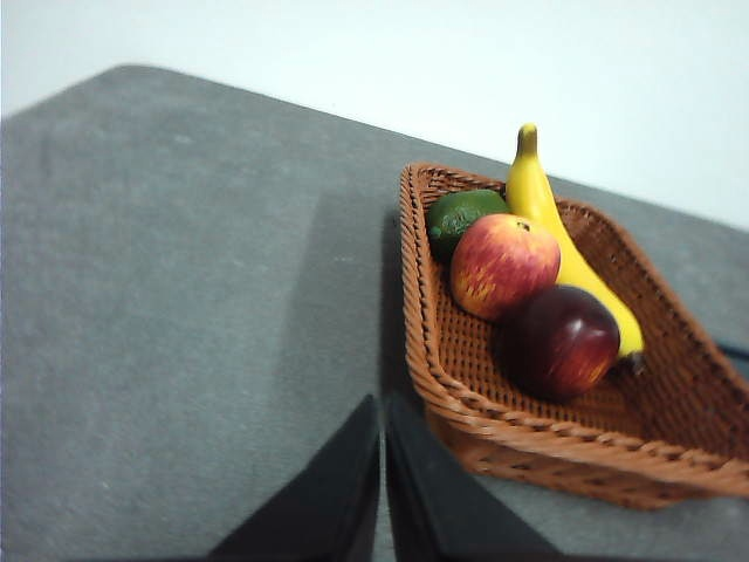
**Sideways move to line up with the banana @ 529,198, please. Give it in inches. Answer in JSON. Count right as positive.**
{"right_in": 4.5}

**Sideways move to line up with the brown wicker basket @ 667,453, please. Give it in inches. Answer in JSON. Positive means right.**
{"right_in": 4.7}

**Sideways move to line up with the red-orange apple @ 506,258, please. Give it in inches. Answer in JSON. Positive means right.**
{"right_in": 3.0}

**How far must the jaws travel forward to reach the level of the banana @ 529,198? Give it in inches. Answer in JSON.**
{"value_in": 12.1}

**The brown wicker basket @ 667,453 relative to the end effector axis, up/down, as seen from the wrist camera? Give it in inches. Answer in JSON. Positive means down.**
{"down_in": 3.0}

